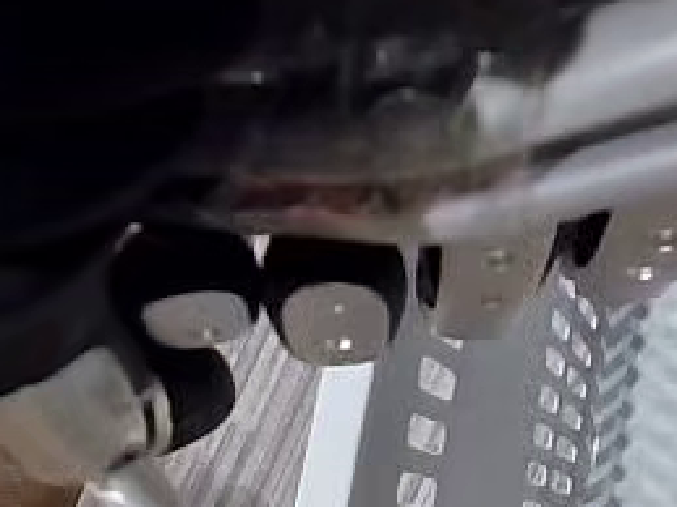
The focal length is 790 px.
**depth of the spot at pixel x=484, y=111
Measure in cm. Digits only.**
7.0

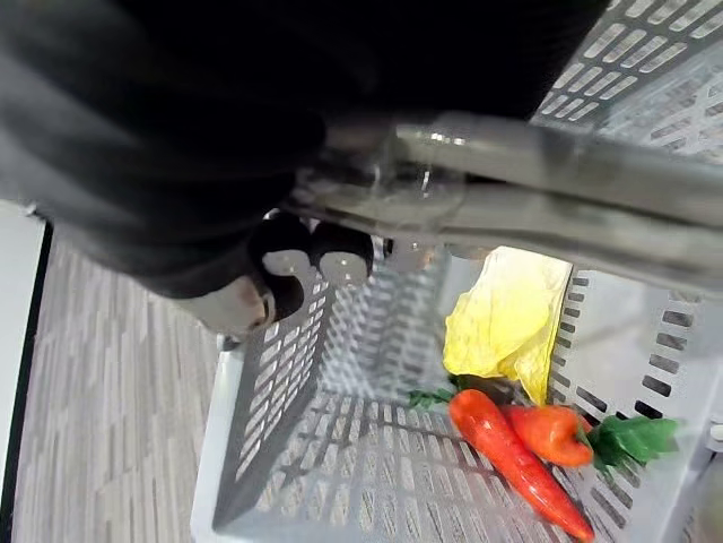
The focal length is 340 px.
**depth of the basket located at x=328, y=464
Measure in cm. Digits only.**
24.6

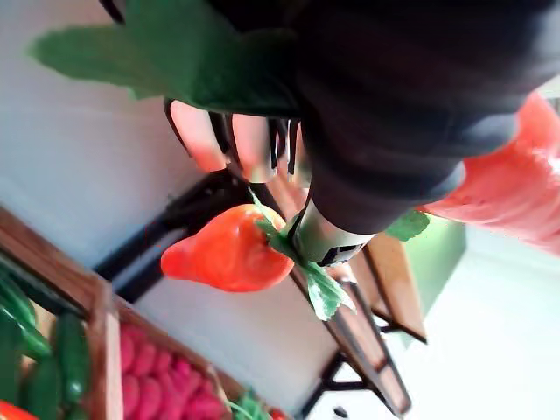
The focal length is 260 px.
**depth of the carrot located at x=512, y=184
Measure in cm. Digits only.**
13.6

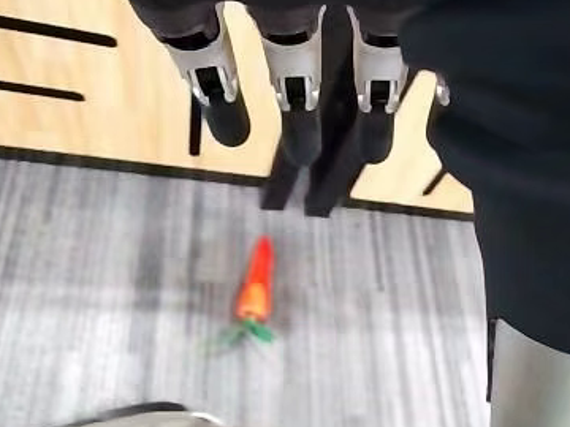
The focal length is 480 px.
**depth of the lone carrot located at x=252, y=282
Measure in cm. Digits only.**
71.5

